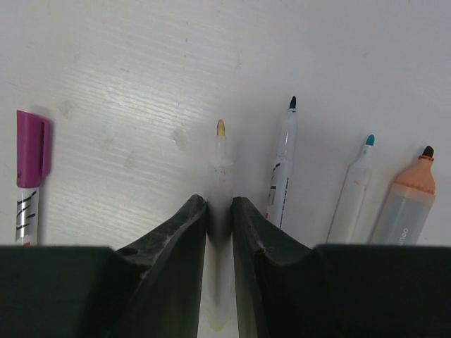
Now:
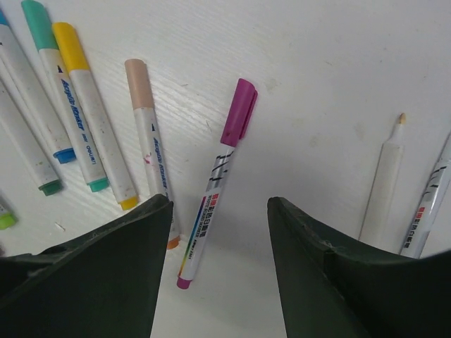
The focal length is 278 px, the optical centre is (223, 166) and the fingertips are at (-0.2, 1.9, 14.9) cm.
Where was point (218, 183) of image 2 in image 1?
[26, 230]
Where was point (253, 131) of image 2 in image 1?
[58, 163]
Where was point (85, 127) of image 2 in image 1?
out of view
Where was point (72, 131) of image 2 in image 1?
out of view
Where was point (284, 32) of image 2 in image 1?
[66, 44]
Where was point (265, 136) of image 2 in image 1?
[74, 164]
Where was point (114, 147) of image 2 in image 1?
out of view
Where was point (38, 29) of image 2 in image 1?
out of view
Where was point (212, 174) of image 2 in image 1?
[17, 222]
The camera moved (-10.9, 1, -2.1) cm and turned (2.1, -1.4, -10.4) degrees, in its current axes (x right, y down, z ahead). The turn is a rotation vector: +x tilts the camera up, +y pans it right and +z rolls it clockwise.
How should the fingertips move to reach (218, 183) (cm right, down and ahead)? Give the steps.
Same point in image 1: (26, 230)
Lens distortion: small
Corrected for the turn = (26, 230) rotated by (-2.1, 1.4, 10.4) degrees = (26, 204)
Shift in x = 26 - 218 = -192 px
Pixels from centre = 26 - 223 = -197 px
Depth = (focal length * move right - pixels from centre * move ahead) / shift = (278 * (-10.9) - (-197) * (-2.1)) / (-192) = (-3030.2 - 413.7) / (-192) = -3443.9 / (-192) = 17.9 cm
Right of the camera = (x - centre x) * depth / focal length = (218 - 223) * 17.9 / 278 = -0.3 cm
Down from the camera = (y - centre y) * depth / focal length = (183 - 166) * 17.9 / 278 = 1.1 cm
From the fingertips = (right, down, depth) - fingertips = (-0.3, 1.1, 17.9) - (-0.2, 1.9, 14.9) = (-0.1, -0.8, 3.0) cm
Between the fingers? no
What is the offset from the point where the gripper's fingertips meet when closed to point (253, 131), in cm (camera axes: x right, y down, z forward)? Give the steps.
Same point in image 1: (58, 163)
Lens distortion: small
Corrected for the turn = (58, 163) rotated by (-2.1, 1.4, 10.4) degrees = (70, 144)
Shift in x = 70 - 253 = -183 px
Pixels from centre = 70 - 223 = -153 px
Depth = (focal length * move right - pixels from centre * move ahead) / shift = (278 * (-10.9) - (-153) * (-2.1)) / (-183) = (-3030.2 - 321.3) / (-183) = -3351.5 / (-183) = 18.3 cm
Right of the camera = (x - centre x) * depth / focal length = (253 - 223) * 18.3 / 278 = 2.0 cm
Down from the camera = (y - centre y) * depth / focal length = (131 - 166) * 18.3 / 278 = -2.3 cm
From the fingertips = (right, down, depth) - fingertips = (2.0, -2.3, 18.3) - (-0.2, 1.9, 14.9) = (2.2, -4.2, 3.4) cm
Between the fingers? no
